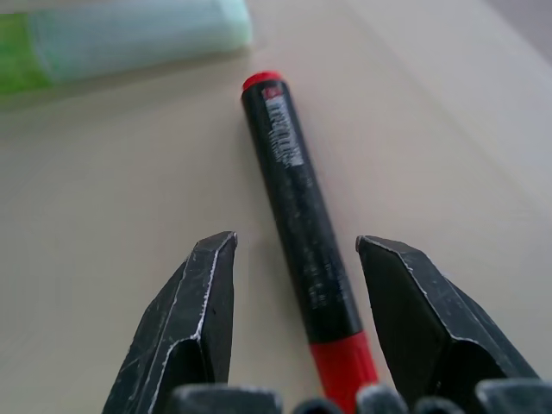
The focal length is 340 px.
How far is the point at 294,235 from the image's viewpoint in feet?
0.38

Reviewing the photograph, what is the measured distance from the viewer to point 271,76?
0.431 ft

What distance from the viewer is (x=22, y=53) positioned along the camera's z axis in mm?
126

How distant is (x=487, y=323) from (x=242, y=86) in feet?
0.37

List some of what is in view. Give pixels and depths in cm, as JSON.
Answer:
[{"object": "red marker", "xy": [299, 216], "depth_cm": 11.8}]

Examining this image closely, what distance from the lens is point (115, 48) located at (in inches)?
5.26

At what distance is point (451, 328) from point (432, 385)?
1.3 centimetres

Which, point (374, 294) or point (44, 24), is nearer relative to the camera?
point (374, 294)

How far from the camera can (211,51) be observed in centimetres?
14.4

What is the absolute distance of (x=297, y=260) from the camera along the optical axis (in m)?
0.12

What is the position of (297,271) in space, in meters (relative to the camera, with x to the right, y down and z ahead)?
(0.009, 0.022, 0.115)

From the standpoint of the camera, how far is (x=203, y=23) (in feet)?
0.44

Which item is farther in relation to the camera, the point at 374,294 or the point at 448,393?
the point at 374,294

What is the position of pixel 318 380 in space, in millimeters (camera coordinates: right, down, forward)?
(16, 59, 115)

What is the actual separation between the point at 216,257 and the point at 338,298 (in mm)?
52

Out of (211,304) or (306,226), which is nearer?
(211,304)

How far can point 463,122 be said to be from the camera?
152mm
